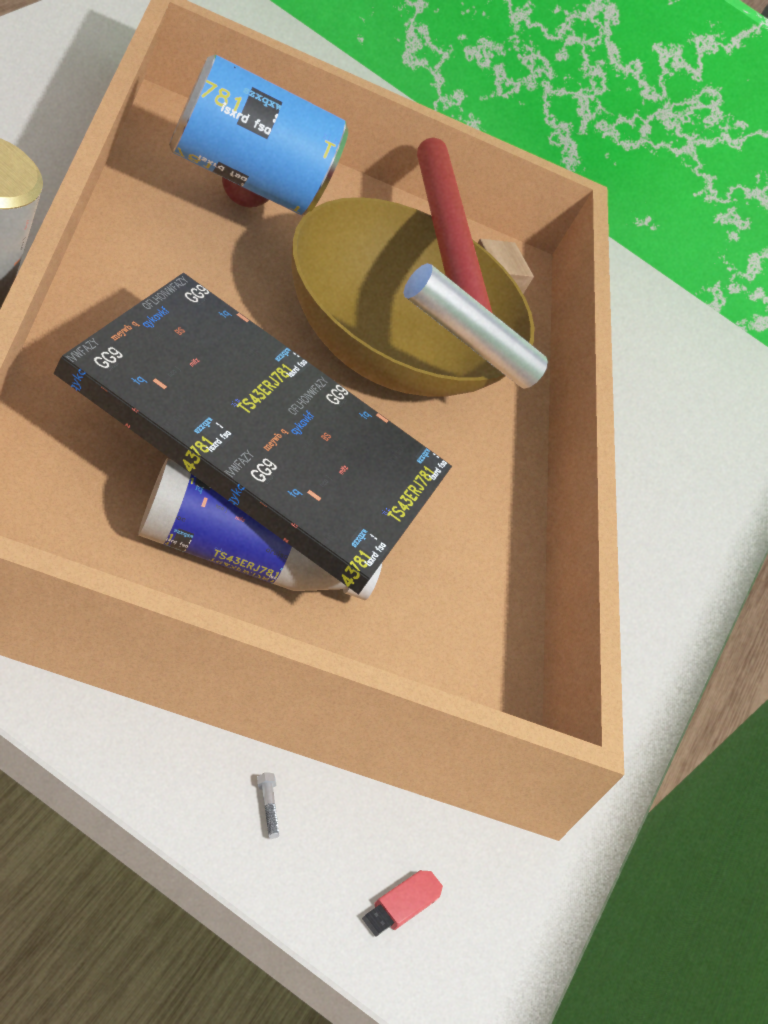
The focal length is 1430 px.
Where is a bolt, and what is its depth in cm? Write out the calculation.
Position in the image: (269, 802)
Endpoints: (264, 772), (277, 836)
Apparent span = √((277 - 264)² + (836 - 772)²) = 65 px
Physical span ≈ 3.5 cm
Distance = focal length · physical span / apparent span = 1430 · 3.5 / 65 = 77.0 cm
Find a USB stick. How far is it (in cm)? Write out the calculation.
Position in the image: (403, 902)
Endpoints: (393, 889), (412, 917)
Apparent span = √((412 - 393)² + (917 - 889)²) = 34 px
Physical span ≈ 1.7 cm
Distance = focal length · physical span / apparent span = 1430 · 1.7 / 34 = 71.5 cm
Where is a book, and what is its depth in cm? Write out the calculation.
Position in the image: (258, 426)
Endpoints: (115, 320), (405, 530)
Apparent span = √((405 - 115)² + (530 - 320)²) = 358 px
Physical span ≈ 21.6 cm
Distance = focal length · physical span / apparent span = 1430 · 21.6 / 358 = 86.3 cm
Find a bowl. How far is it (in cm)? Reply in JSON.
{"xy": [370, 302], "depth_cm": 108.0}
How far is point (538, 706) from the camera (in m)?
0.88
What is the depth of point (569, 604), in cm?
90.5
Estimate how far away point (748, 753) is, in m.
1.44
